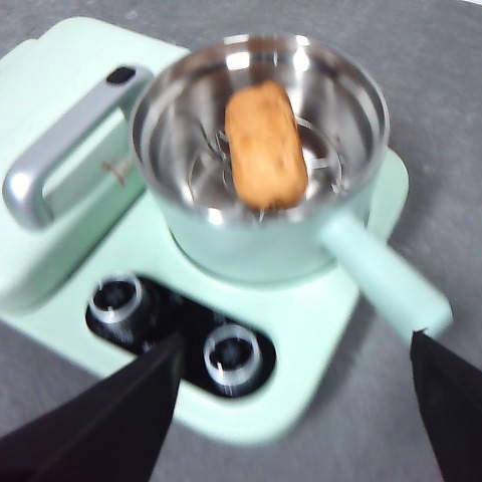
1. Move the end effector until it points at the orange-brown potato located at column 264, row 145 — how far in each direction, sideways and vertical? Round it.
2 cm left, 3 cm up
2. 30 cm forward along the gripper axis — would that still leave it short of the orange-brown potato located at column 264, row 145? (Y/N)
N
